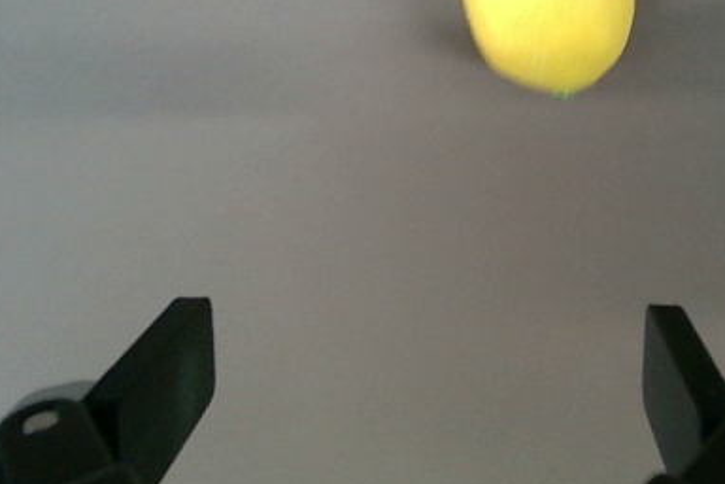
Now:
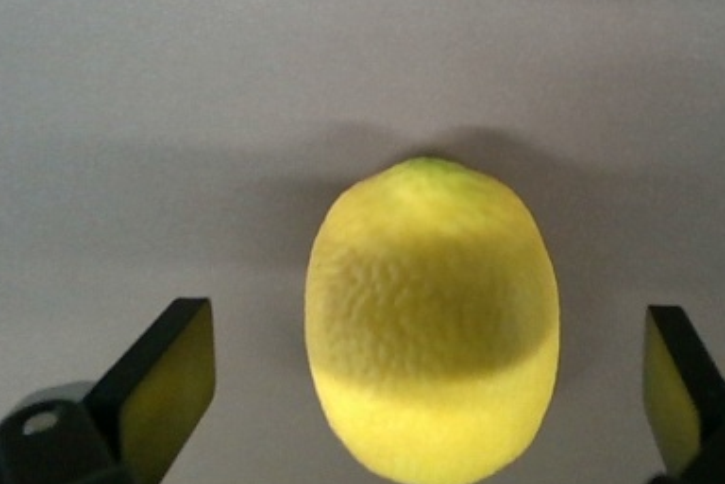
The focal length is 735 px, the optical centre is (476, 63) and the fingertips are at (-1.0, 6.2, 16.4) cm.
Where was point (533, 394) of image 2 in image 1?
[620, 11]
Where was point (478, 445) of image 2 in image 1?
[586, 44]
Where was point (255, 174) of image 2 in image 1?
out of view
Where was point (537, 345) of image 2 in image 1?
out of view
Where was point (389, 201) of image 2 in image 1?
out of view
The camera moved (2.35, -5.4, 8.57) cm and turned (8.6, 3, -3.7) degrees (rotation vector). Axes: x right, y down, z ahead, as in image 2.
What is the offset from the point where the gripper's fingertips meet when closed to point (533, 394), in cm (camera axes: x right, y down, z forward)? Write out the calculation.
Same point in image 1: (620, 11)
Lens distortion: small
With the camera's turn undone = (620, 11) rotated by (-8.6, -3, 3.7) degrees = (580, 130)
Shift in y = 130 − 394 = -264 px
Pixels from centre = 130 − 63 = 67 px
Depth = (focal length × move down − pixels from centre × move ahead) ÷ shift = (735 × (-5.4) − 67 × 8.57) ÷ (-264) = (-3969 − 574.19) ÷ (-264) = -4543.19 ÷ (-264) = 17.2 cm
Right of the camera = (x − centre x) × depth ÷ focal length = (533 − 476) × 17.2 ÷ 735 = 1.3 cm
Down from the camera = (y − centre y) × depth ÷ focal length = (394 − 63) × 17.2 ÷ 735 = 7.7 cm
From the fingertips = (right, down, depth) − fingertips = (1.3, 7.7, 17.2) − (-1.0, 6.2, 16.4) = (2.3, 1.5, 0.8) cm
Between the fingers? maybe
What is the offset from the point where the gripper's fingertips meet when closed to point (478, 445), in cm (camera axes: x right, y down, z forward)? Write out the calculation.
Same point in image 1: (586, 44)
Lens distortion: small
With the camera's turn undone = (586, 44) rotated by (-8.6, -3, 3.7) degrees = (545, 160)
Shift in y = 160 − 445 = -285 px
Pixels from centre = 160 − 63 = 97 px
Depth = (focal length × move down − pixels from centre × move ahead) ÷ shift = (735 × (-5.4) − 97 × 8.57) ÷ (-285) = (-3969 − 831.29) ÷ (-285) = -4800.29 ÷ (-285) = 16.8 cm
Right of the camera = (x − centre x) × depth ÷ focal length = (478 − 476) × 16.8 ÷ 735 = 0.0 cm
Down from the camera = (y − centre y) × depth ÷ focal length = (445 − 63) × 16.8 ÷ 735 = 8.7 cm
From the fingertips = (right, down, depth) − fingertips = (0.0, 8.7, 16.8) − (-1.0, 6.2, 16.4) = (1.0, 2.5, 0.4) cm
Between the fingers? no
